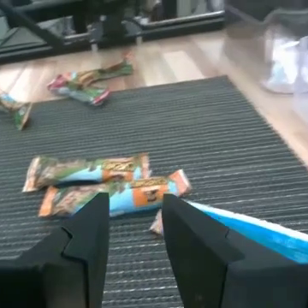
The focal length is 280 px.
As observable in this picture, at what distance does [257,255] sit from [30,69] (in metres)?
0.66

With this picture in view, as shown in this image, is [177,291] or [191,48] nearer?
[177,291]

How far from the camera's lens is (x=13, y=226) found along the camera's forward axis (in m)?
0.24

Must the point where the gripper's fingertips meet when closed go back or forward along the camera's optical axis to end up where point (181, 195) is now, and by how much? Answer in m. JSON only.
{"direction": "forward", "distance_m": 0.138}

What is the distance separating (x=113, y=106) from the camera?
1.386 feet

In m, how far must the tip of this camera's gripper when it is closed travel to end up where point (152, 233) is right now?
0.14

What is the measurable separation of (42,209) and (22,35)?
2.335ft

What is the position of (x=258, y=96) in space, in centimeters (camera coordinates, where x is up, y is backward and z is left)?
(8.1, -41.8, -14.4)

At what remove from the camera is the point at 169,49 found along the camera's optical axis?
620 millimetres

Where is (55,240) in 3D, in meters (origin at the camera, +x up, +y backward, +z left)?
(-0.021, -0.066, 0.024)

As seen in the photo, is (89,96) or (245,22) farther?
(245,22)

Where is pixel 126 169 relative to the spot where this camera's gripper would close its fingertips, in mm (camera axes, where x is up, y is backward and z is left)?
(4, -165, 22)

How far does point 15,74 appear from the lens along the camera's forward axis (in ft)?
1.93

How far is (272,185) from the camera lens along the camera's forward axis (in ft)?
0.91

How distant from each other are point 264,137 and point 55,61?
50.6cm

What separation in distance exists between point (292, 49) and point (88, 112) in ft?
0.92

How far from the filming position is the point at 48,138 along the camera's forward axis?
0.36 metres

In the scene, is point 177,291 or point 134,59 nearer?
point 177,291

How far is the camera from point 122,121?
0.39m

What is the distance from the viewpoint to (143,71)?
53.1 cm

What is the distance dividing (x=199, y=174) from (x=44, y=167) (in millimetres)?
160

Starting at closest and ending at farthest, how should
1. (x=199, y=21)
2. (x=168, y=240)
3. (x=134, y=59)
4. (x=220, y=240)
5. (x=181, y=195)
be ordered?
1. (x=220, y=240)
2. (x=168, y=240)
3. (x=181, y=195)
4. (x=134, y=59)
5. (x=199, y=21)

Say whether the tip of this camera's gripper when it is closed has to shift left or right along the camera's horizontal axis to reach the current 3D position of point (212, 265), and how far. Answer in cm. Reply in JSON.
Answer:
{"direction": "right", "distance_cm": 2.0}

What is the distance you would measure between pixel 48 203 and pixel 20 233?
0.124ft

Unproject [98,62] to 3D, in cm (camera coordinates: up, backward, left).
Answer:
(19.7, -59.3, 12.1)

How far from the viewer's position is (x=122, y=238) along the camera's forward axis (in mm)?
234

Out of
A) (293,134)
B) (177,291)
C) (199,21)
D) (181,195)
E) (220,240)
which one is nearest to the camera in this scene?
(220,240)
